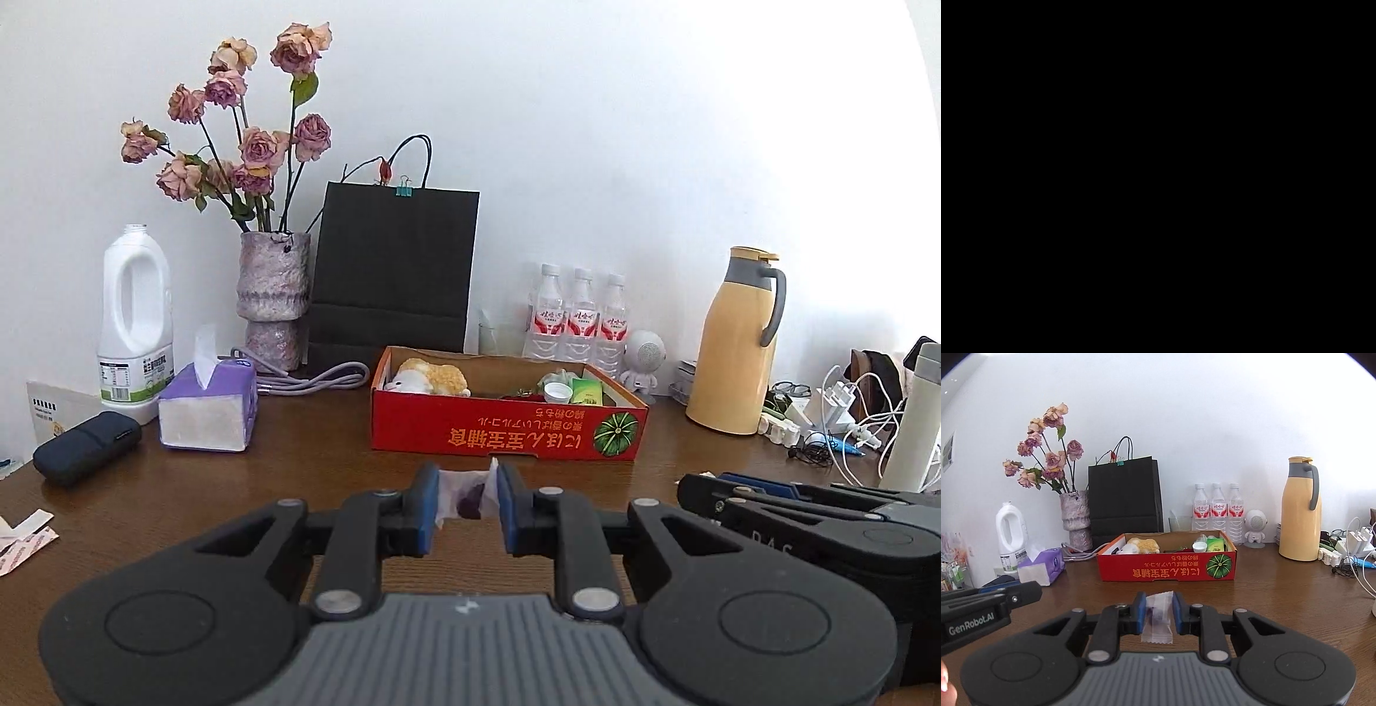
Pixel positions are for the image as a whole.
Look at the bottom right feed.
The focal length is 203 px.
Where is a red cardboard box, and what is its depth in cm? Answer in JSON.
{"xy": [1167, 570], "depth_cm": 45.5}
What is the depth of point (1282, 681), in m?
0.039
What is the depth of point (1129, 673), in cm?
4.9
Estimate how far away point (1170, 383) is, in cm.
60.3
